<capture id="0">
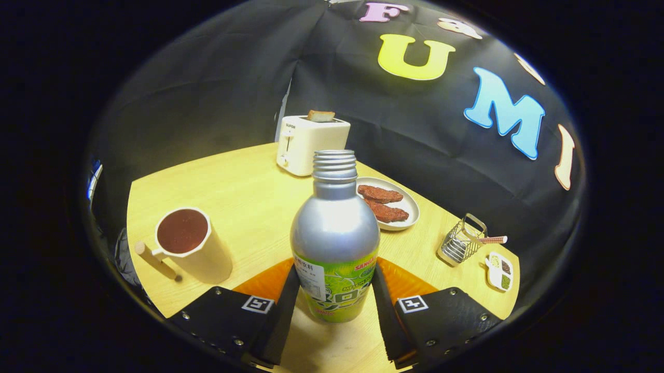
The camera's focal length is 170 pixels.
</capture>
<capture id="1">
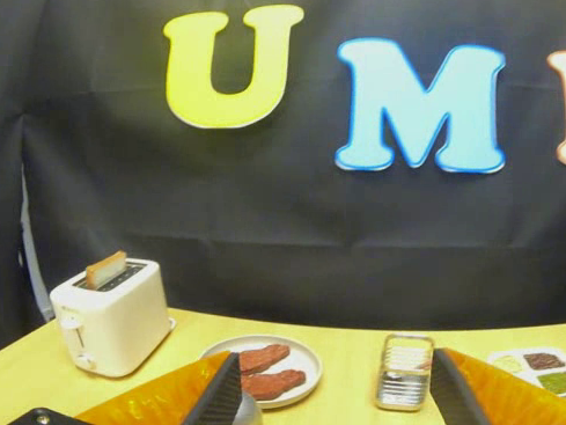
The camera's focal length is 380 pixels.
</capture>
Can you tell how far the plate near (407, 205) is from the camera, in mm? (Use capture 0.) about 413mm
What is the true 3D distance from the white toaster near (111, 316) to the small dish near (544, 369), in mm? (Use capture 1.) about 681mm
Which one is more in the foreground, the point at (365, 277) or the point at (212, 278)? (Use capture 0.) the point at (365, 277)
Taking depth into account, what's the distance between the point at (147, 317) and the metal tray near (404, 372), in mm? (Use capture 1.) about 441mm
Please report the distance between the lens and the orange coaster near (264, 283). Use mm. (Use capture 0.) about 94mm
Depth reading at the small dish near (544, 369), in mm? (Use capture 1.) about 437mm
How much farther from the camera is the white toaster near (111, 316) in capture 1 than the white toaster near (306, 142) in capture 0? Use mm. 122mm
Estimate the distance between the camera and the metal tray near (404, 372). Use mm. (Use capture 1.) about 454mm
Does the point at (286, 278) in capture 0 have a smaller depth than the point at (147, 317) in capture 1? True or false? true
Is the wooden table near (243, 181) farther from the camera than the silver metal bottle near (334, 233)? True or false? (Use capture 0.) true
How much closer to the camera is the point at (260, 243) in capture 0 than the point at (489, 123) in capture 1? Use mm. 356mm
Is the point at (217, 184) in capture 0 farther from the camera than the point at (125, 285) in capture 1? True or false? false
